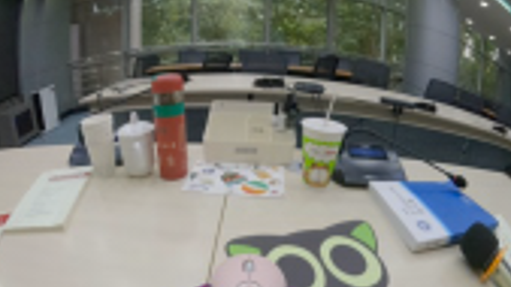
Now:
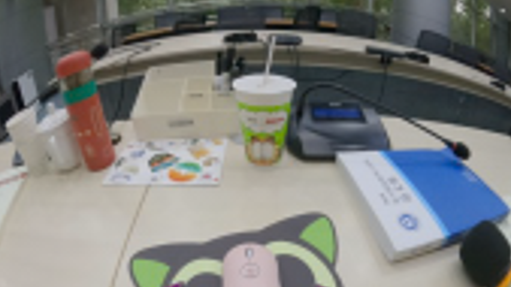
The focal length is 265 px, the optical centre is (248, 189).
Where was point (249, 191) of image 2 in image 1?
[309, 204]
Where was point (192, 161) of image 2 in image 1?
[258, 180]
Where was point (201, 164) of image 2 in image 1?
[267, 183]
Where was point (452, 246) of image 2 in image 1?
[454, 244]
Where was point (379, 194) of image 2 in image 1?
[402, 209]
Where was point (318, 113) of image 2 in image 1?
[354, 151]
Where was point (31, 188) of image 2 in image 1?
[99, 187]
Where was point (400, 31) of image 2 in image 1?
[410, 81]
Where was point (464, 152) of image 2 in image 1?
[462, 182]
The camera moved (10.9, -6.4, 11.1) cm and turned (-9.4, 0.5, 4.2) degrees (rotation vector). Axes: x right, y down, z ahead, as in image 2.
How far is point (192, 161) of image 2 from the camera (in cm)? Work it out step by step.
Match in image 1: (258, 180)
Lens distortion: small
With the camera's turn undone = (258, 180) rotated by (9.4, -0.5, -4.2) degrees = (254, 135)
Disparity in x = 254 - 192 = 62 px
Pixels from centre = 254 - 248 = 6 px
Depth = (focal length * move right - pixels from centre * move ahead) / disparity = (265 * 10.9 - 6 * 11.1) / 62 = (2888.5 - 66.6) / 62 = 2821.9 / 62 = 45.5 cm
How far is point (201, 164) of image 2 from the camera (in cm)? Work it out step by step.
Match in image 1: (267, 183)
Lens distortion: small
With the camera's turn undone = (267, 183) rotated by (9.4, -0.5, -4.2) degrees = (263, 138)
Disparity in x = 263 - 201 = 62 px
Pixels from centre = 263 - 248 = 15 px
Depth = (focal length * move right - pixels from centre * move ahead) / disparity = (265 * 10.9 - 15 * 11.1) / 62 = (2888.5 - 166.5) / 62 = 2722 / 62 = 43.9 cm
